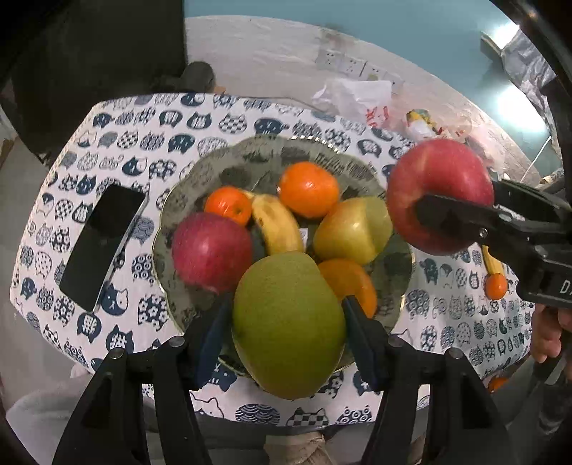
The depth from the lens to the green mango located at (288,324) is 86 mm.
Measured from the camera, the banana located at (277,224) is 210 mm away.
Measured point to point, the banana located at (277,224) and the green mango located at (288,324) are 134 mm apart.
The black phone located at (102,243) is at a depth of 191 mm.
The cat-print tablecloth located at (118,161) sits 238 mm from the camera.
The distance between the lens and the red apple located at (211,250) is 159 mm.
